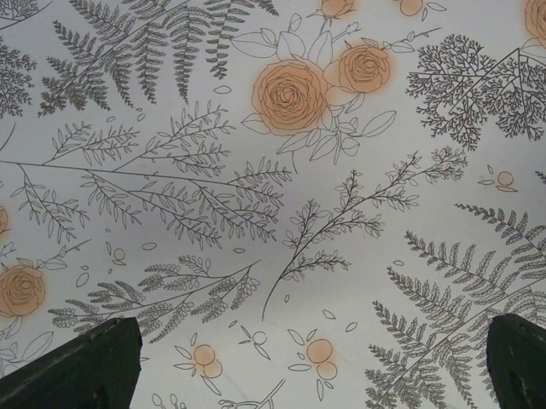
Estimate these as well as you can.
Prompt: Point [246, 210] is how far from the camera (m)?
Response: 0.191 metres

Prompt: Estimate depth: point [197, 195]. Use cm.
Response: 19.5 centimetres

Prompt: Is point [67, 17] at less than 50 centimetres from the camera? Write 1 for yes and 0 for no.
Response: 1

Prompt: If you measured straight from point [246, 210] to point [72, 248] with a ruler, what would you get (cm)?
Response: 9.4 centimetres

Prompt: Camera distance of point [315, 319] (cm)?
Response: 18.1 centimetres

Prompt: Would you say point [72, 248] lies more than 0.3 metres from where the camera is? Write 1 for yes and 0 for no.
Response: 0

